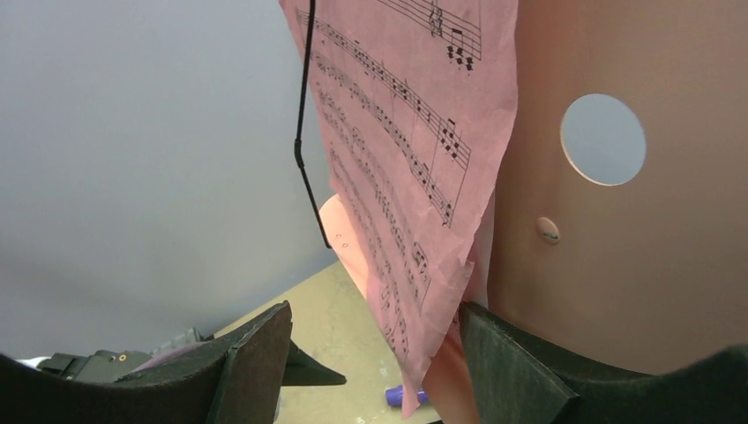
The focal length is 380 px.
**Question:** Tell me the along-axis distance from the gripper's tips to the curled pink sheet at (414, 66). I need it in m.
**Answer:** The approach-axis offset between the TCP and the curled pink sheet at (414, 66) is 0.033 m.

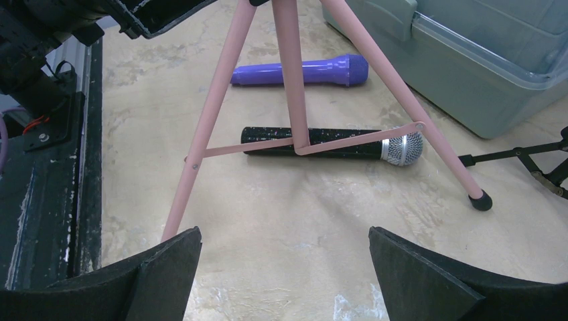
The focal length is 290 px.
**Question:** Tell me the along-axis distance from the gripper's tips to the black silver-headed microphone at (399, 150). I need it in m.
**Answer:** The approach-axis offset between the TCP and the black silver-headed microphone at (399, 150) is 0.184 m.

